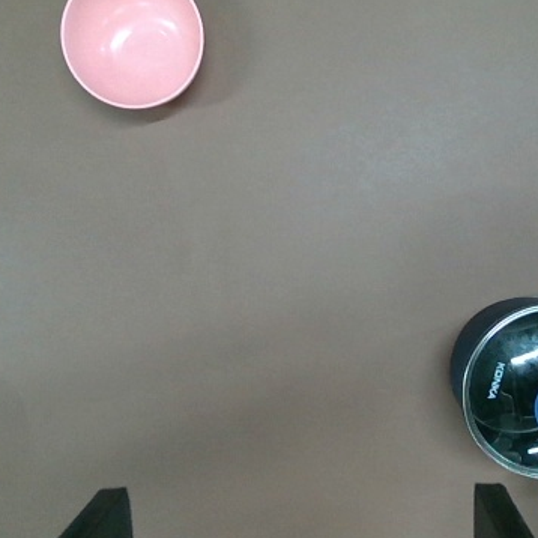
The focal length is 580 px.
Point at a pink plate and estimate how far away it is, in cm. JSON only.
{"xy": [132, 33], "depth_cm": 58.3}
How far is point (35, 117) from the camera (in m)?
0.604
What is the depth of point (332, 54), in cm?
59.9
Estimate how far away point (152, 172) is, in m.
0.612
